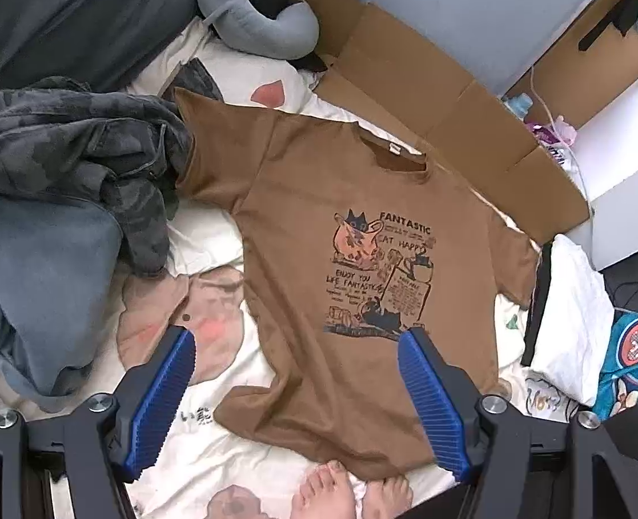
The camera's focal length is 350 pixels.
the grey neck pillow located at (x=250, y=13) camera distance:
19.8 inches
the flattened cardboard located at (x=438, y=104) depth estimate:
28.7 inches
farther one between the point at (x=360, y=482) and the brown T-shirt located at (x=353, y=270):
the brown T-shirt located at (x=353, y=270)
the cream cartoon-print bedsheet located at (x=210, y=436) range from camera:
16.3 inches
